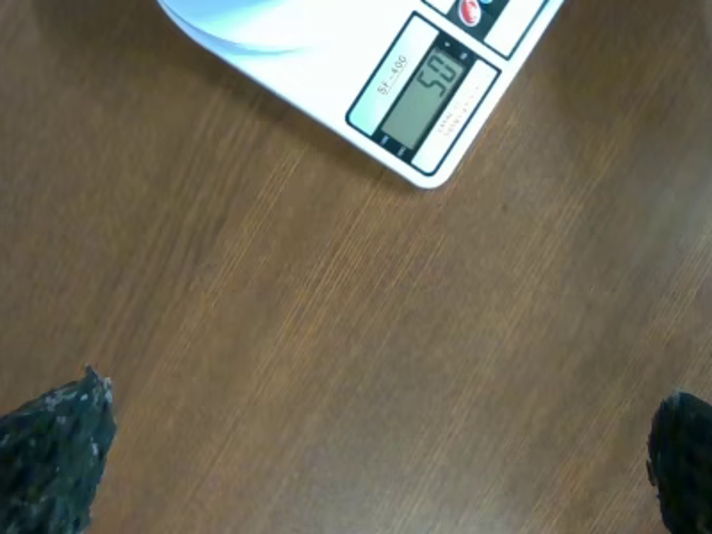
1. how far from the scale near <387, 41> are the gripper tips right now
About 23.5 cm
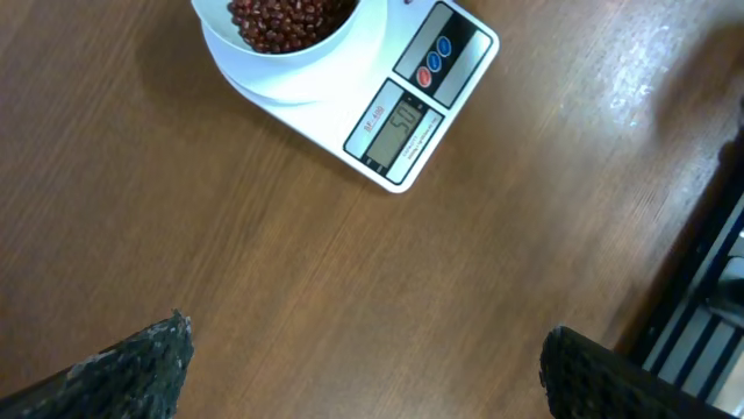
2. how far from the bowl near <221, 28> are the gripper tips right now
About 23.6 cm
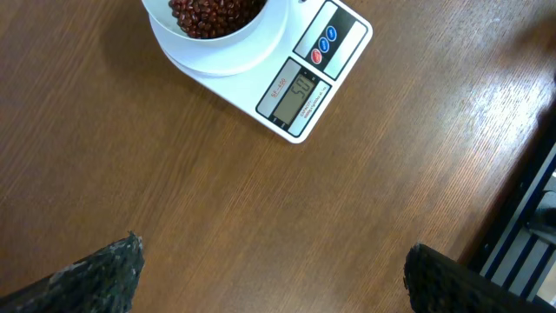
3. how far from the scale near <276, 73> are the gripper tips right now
About 23.3 cm
